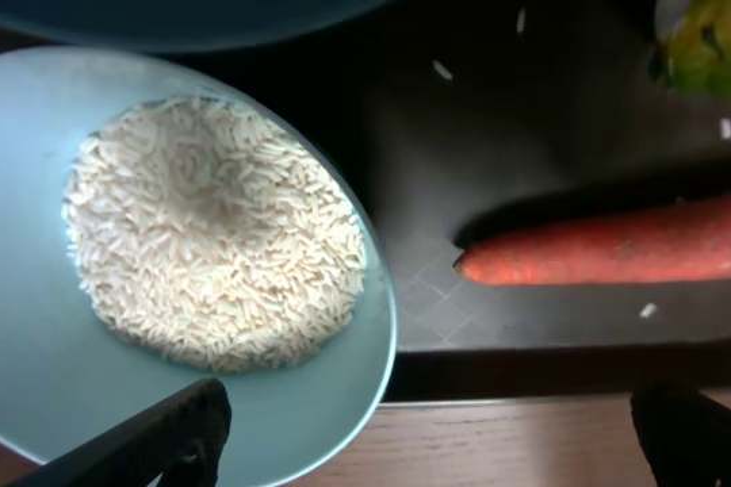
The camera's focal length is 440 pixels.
Is the bowl at (79, 379) located right of the jaws in this frame?
[a] Yes [b] No
=> b
Moving 2cm along the pointing direction, do the gripper's fingertips overshoot the bowl at (79, 379)?
[a] Yes [b] No
=> b
